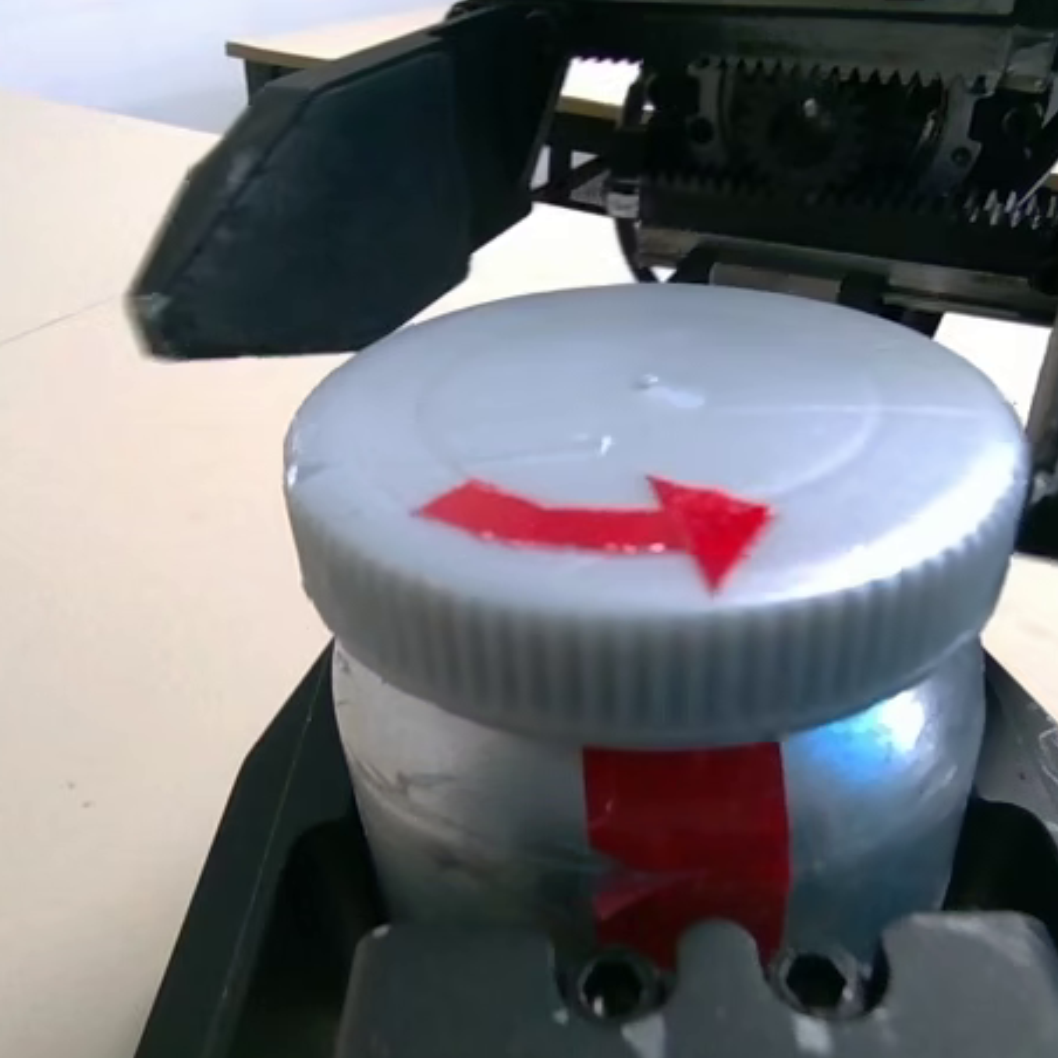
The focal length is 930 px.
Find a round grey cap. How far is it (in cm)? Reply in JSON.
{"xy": [658, 520], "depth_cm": 7.0}
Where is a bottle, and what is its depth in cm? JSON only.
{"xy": [658, 764], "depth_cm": 7.2}
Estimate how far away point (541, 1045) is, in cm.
6.1
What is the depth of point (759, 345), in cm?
9.6
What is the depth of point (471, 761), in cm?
7.5
